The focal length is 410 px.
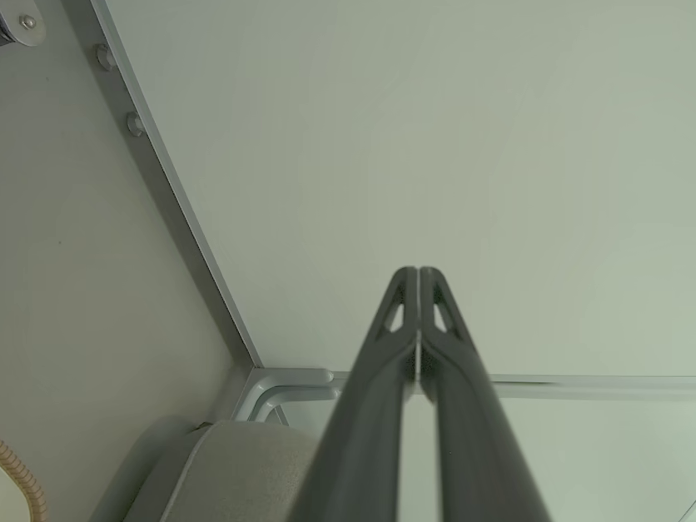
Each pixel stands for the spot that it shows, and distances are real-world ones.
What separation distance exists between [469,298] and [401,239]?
16.5 centimetres

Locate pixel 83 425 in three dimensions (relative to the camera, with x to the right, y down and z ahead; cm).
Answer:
(-35.9, 22.4, 59.5)

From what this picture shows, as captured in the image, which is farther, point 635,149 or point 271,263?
point 271,263

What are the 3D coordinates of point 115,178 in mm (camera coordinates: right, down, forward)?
(-349, -125, 658)

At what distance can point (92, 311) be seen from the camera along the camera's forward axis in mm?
617

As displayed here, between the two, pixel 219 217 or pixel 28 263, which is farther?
pixel 219 217

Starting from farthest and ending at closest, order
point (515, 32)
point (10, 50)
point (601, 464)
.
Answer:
point (601, 464) > point (10, 50) > point (515, 32)

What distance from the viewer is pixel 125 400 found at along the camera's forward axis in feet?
2.191

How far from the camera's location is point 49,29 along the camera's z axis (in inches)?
21.58

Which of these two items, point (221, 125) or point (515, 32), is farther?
point (221, 125)

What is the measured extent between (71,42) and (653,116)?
2.524 feet

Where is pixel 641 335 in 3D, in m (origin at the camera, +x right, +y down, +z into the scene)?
(0.518, 0.134, 0.651)

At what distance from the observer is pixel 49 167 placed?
556 mm

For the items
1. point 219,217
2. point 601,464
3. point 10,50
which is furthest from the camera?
point 601,464

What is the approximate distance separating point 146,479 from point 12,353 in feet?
1.053

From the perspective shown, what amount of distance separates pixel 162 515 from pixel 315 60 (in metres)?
0.667

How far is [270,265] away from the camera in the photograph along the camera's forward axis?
74.0 centimetres

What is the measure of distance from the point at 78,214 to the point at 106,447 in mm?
339

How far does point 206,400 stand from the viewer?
0.872 m

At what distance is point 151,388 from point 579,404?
31.34 inches

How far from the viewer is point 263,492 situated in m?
0.605

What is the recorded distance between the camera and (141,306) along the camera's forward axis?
2.317ft

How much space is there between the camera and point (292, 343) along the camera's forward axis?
0.854 metres
